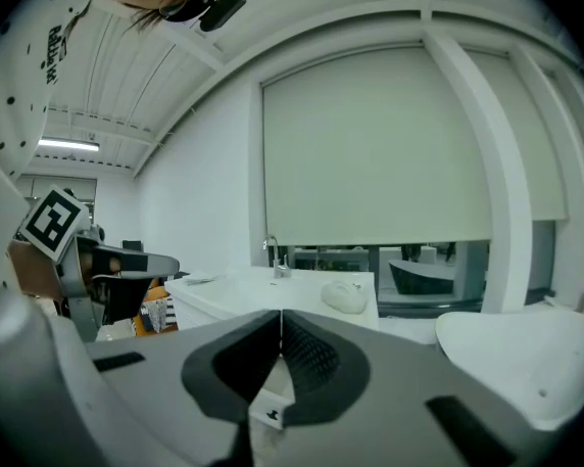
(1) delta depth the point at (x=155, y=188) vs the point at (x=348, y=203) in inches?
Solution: 40.7
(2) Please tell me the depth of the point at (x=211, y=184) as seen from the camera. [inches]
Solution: 47.7
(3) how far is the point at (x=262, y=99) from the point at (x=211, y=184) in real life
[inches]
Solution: 36.9
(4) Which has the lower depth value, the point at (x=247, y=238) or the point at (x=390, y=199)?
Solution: point at (x=390, y=199)
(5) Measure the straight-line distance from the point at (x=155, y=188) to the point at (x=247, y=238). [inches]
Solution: 87.9
